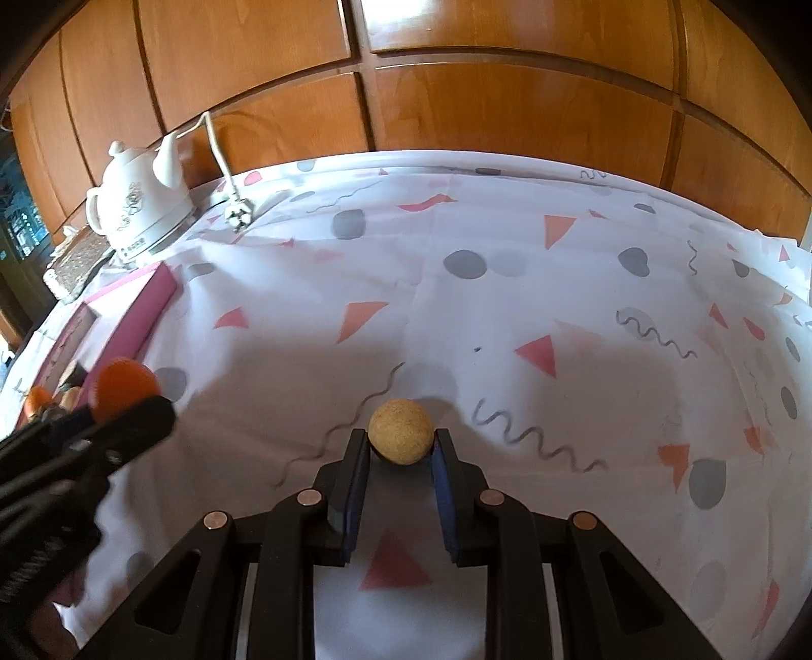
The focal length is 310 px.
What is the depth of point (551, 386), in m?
0.139
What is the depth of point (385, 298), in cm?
19.0
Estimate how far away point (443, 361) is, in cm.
15.6
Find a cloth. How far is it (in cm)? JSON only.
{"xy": [607, 344], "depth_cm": 15.0}
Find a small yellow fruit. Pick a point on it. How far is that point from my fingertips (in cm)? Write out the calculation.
Where the fingertips would meet: pixel (401, 440), depth ≈ 12.9 cm
Small yellow fruit: pixel (401, 429), depth ≈ 11.0 cm
Ahead = object depth - fingertip depth = 11.0 - 12.9 = -1.9 cm
Right of the fingertips ≈ 0.0 cm
Down from the fingertips ≈ -1.0 cm
Distance = √(ahead² + right² + down²) = √((-1.9)² + 0.0² + (-1.0)²) = 2.1 cm
